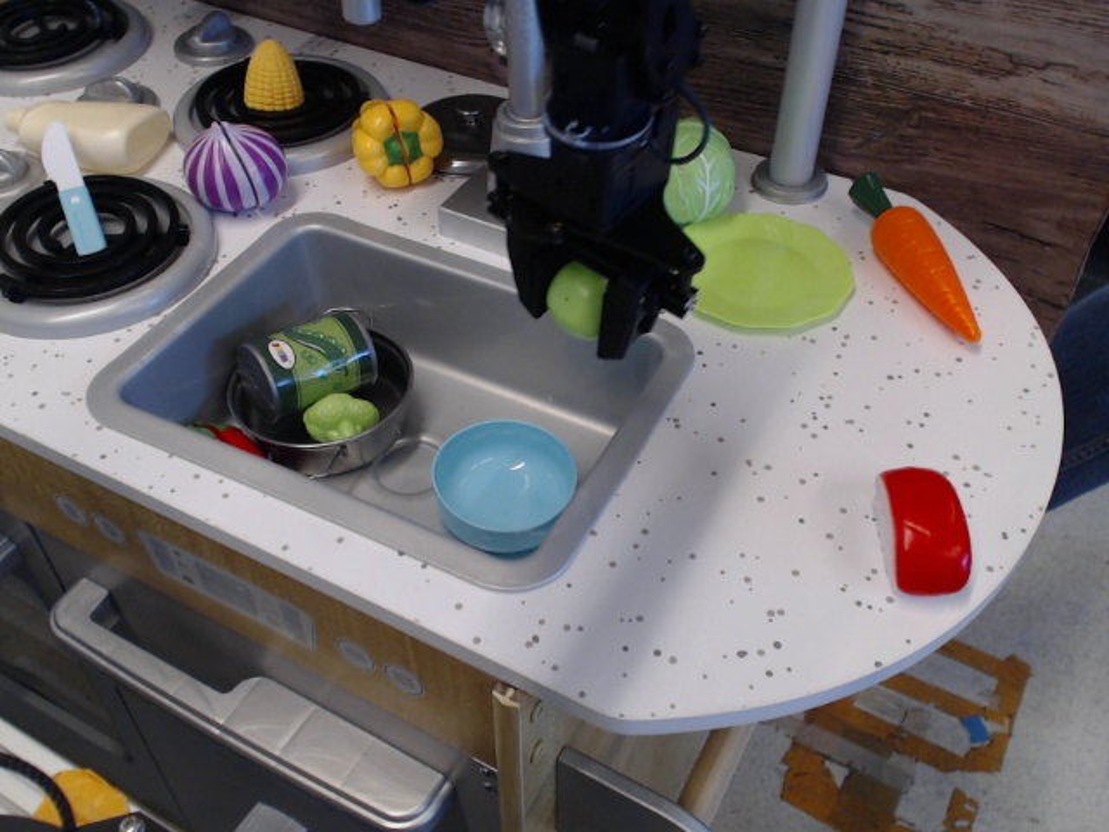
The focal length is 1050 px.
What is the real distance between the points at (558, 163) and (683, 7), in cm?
7.5
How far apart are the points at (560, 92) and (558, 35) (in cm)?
2.2
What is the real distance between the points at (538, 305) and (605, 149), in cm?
11.0
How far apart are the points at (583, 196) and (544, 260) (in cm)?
5.7
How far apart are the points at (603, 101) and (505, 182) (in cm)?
8.6
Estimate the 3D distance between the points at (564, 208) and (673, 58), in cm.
7.5
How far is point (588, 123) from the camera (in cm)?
37.2
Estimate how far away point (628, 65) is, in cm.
34.8
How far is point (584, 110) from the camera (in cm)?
36.8
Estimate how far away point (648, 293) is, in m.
0.417
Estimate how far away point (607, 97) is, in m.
0.359
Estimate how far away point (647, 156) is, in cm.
39.7
